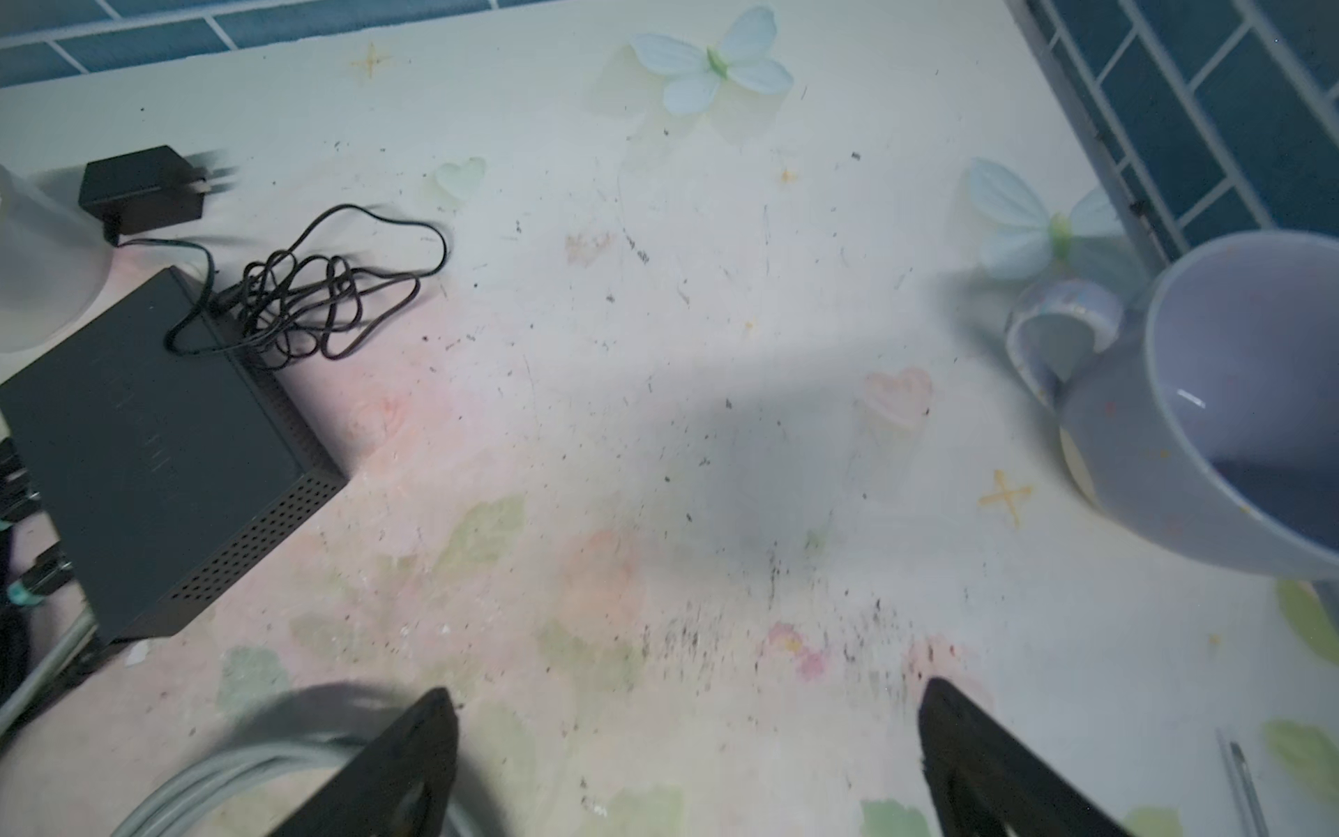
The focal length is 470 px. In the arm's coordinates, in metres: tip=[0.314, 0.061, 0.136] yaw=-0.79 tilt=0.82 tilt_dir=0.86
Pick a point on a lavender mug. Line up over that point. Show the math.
Lavender mug: at (1231, 405)
Where the gripper would land: (699, 661)
Offset right in the image ≈ 0.253 m
Offset up in the image ≈ 0.103 m
Image right, in the arm's axes = (cos(yaw), sin(yaw)) = (cos(-0.79), sin(-0.79)) = (0.704, -0.710)
Image up, in the arm's axes = (-sin(yaw), cos(yaw)) = (0.710, 0.704)
Move = offset right × image right + offset up × image up = 0.253 × (0.704, -0.710) + 0.103 × (0.710, 0.704) = (0.251, -0.107) m
Goal = tip + move = (0.314, 0.061) + (0.251, -0.107) = (0.565, -0.046) m
Length of the move = √(0.251² + (-0.107)²) = 0.273 m
Lined up to begin with (within 0.02 m)? 0.273 ≥ 0.02, so no
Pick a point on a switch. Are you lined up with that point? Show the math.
Switch: at (145, 448)
Where the gripper would land: (699, 661)
Offset right in the image ≈ -0.265 m
Offset up in the image ≈ 0.091 m
Image right, in the arm's axes = (cos(yaw), sin(yaw)) = (cos(-0.79), sin(-0.79)) = (0.704, -0.710)
Image up, in the arm's axes = (-sin(yaw), cos(yaw)) = (0.710, 0.704)
Move = offset right × image right + offset up × image up = -0.265 × (0.704, -0.710) + 0.091 × (0.710, 0.704) = (-0.122, 0.252) m
Goal = tip + move = (0.314, 0.061) + (-0.122, 0.252) = (0.192, 0.313) m
Length of the move = √((-0.122)² + 0.252²) = 0.280 m
Lined up (within 0.02 m)? 0.280 ≥ 0.02, so no
